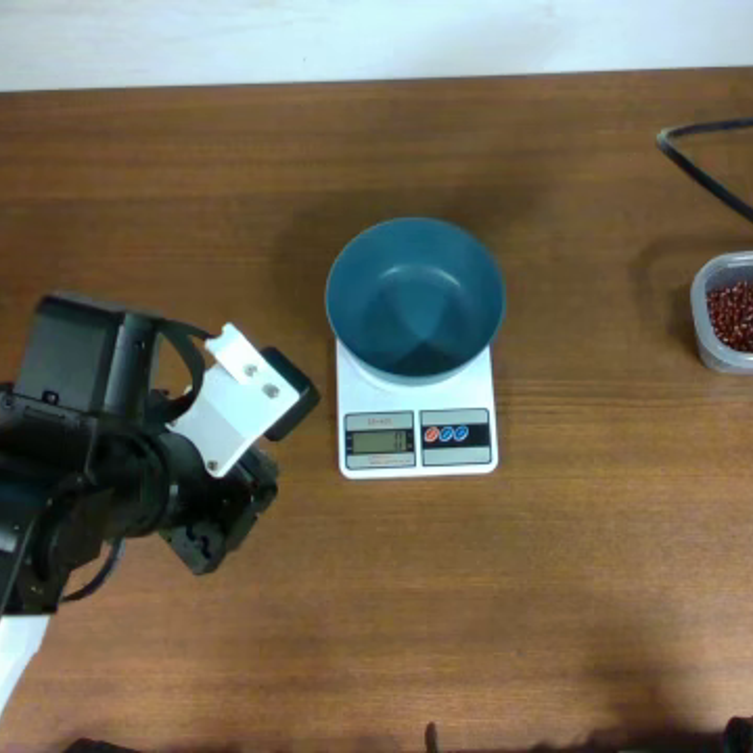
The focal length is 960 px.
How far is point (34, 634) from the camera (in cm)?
41.9
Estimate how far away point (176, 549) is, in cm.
56.6
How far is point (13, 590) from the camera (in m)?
0.391
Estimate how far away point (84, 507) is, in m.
0.426
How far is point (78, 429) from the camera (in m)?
0.451
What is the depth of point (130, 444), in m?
0.525
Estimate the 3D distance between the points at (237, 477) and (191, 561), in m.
0.060
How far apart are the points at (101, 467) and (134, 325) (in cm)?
7.5
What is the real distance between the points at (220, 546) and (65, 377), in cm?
15.0
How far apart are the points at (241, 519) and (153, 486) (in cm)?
5.8
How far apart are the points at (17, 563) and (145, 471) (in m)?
0.124
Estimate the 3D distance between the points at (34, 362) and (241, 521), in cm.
15.4
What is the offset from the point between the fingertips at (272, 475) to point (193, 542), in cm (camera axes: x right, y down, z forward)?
-3.5, 2.9, -9.5
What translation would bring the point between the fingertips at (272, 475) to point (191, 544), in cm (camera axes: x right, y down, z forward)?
-3.6, 3.1, -9.4
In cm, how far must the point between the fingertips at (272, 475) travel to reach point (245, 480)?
10.6
